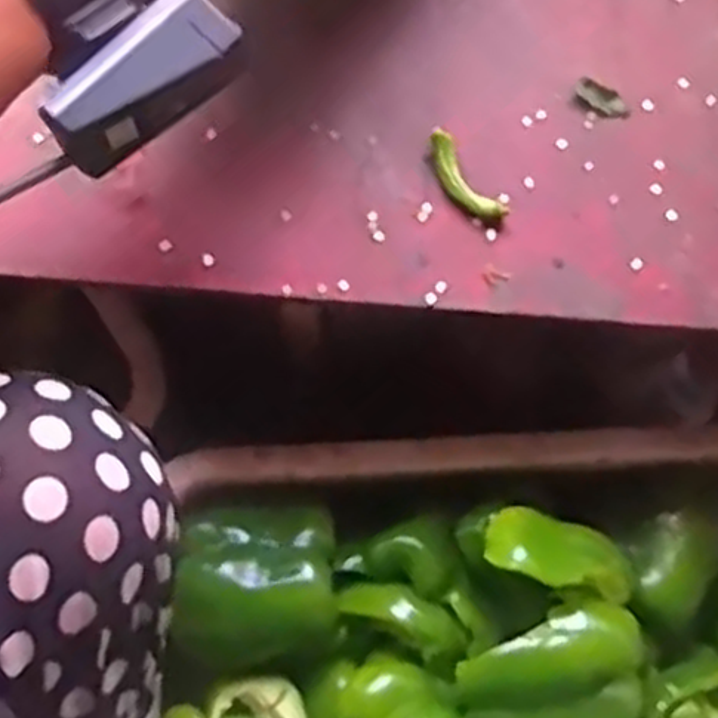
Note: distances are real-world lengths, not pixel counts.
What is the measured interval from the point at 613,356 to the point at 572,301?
10.17 inches

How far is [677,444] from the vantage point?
501 millimetres

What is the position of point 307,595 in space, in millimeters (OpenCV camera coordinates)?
(-23, 106, 480)

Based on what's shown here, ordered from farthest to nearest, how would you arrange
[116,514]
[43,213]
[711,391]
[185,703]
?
[711,391] → [185,703] → [43,213] → [116,514]

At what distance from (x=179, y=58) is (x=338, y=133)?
0.12 meters

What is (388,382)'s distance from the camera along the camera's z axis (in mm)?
718

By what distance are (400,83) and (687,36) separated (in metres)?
0.14

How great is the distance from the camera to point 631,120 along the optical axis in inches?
18.02

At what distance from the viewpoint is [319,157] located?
0.45 m

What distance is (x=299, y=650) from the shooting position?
1.604ft

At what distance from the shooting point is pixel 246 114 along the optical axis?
44.8 centimetres

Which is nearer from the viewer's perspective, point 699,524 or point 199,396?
point 699,524

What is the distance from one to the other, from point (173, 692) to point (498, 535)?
0.17m

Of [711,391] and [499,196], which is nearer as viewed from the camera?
[499,196]

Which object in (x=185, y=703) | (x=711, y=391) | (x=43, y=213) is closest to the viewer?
(x=43, y=213)

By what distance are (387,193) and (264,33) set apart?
0.298 ft

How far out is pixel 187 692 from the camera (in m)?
0.49

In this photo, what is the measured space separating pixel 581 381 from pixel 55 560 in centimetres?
43.8

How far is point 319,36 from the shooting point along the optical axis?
17.90 inches

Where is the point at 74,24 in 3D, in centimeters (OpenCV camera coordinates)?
(-9.6, -11.3, 34.0)

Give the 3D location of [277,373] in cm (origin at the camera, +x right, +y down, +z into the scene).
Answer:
(-5.5, 0.9, 70.9)

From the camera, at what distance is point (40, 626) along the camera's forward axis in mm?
331

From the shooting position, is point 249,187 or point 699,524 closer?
point 249,187
